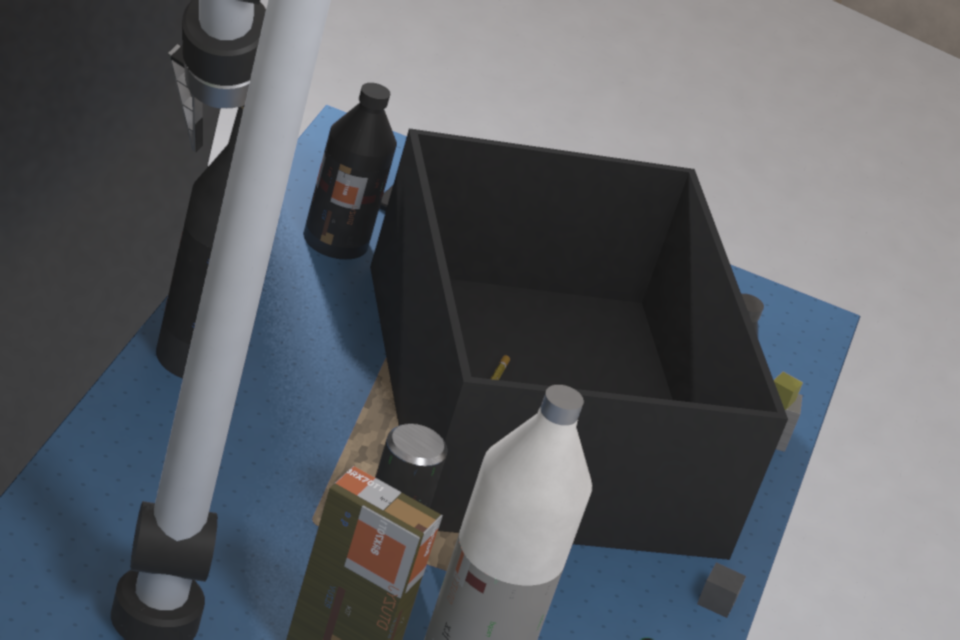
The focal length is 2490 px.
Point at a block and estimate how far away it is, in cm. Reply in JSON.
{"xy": [721, 590], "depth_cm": 222.9}
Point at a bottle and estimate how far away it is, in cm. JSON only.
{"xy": [517, 529], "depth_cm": 193.2}
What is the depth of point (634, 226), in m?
2.551
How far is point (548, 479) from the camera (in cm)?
191.7
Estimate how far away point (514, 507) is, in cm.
192.2
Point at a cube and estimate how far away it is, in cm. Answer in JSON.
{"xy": [787, 388], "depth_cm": 242.9}
